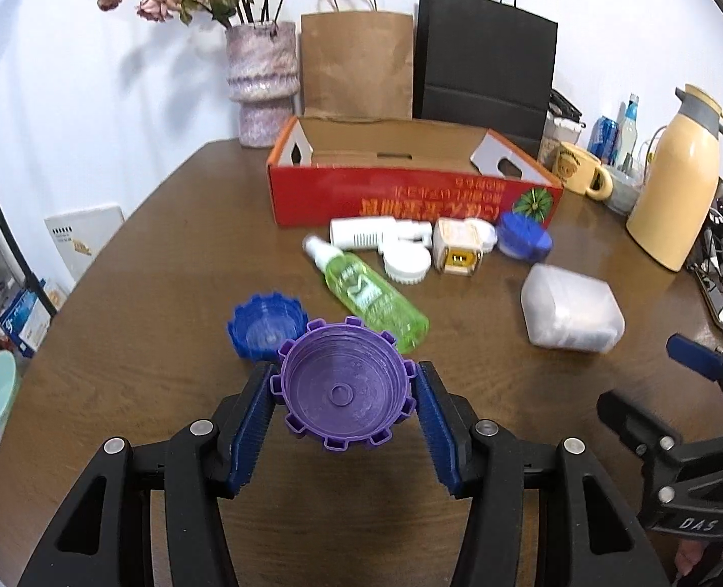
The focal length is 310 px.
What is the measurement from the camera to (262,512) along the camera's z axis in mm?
129

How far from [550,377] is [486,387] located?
0.059 metres

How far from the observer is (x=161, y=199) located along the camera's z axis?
363 millimetres

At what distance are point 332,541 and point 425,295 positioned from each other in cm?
19.2

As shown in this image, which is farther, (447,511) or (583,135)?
(583,135)

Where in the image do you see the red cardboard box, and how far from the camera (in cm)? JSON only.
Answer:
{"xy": [411, 196], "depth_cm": 29.4}

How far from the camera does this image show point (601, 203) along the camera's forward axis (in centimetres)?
46.6

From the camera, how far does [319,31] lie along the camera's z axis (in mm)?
409

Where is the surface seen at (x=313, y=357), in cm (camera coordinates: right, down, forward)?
(-1.8, 2.4, 11.6)

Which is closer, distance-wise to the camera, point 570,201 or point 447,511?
point 447,511

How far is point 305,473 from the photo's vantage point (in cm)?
14.9

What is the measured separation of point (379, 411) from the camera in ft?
0.350

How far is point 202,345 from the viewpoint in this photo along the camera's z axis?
20.3 centimetres

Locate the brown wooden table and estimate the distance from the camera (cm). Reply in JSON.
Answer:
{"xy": [142, 279], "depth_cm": 24.6}

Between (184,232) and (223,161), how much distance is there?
22.1cm

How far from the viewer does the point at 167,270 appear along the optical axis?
25.7 centimetres

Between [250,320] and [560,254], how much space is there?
0.338 metres

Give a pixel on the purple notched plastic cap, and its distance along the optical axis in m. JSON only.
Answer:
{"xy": [342, 389], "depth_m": 0.113}

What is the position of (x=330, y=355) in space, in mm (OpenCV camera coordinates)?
(-12, 24, 118)

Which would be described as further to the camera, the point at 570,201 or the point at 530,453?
the point at 570,201
